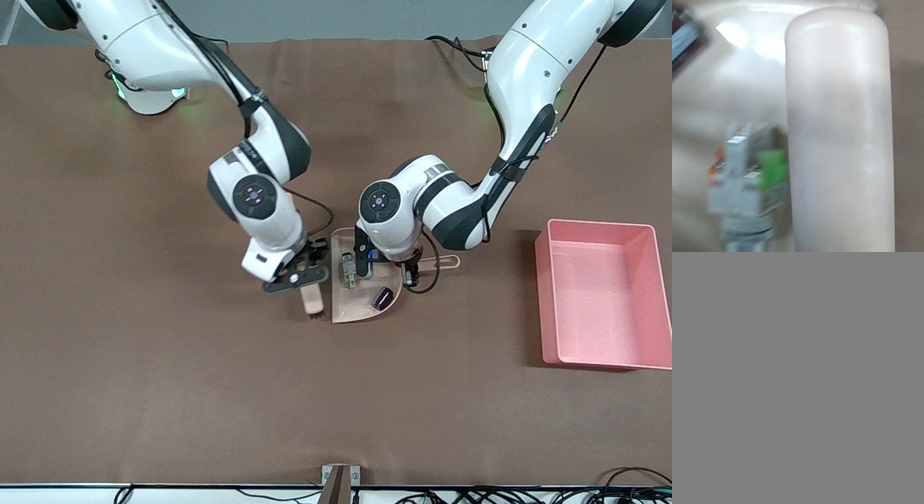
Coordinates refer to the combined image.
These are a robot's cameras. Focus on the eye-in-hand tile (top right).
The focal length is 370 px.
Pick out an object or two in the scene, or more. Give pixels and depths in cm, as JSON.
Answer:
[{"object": "white component", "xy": [748, 193], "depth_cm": 21.2}, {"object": "beige brush", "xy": [840, 160], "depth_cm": 13.0}]

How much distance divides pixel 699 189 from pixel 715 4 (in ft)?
0.38

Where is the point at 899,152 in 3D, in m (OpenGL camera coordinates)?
(0.060, -0.016, -0.214)

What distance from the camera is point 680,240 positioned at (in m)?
0.27

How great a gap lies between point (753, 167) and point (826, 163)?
9.1 cm

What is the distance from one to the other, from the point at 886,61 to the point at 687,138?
16.4 cm

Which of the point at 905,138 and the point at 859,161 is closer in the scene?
the point at 859,161

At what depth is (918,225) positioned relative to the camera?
211 mm

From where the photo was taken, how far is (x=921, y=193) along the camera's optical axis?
0.21 m

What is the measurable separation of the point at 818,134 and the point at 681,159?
154 millimetres

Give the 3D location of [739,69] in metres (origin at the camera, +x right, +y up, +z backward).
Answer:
(-0.035, 0.034, -0.245)

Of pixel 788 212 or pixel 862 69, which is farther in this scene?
pixel 788 212

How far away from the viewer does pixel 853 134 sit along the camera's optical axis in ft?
0.42

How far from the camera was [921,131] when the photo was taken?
0.688ft

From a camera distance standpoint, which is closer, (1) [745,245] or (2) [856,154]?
(2) [856,154]

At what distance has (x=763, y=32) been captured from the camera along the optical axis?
0.24 metres

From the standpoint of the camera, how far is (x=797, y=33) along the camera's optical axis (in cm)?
13.6

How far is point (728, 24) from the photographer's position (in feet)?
0.81
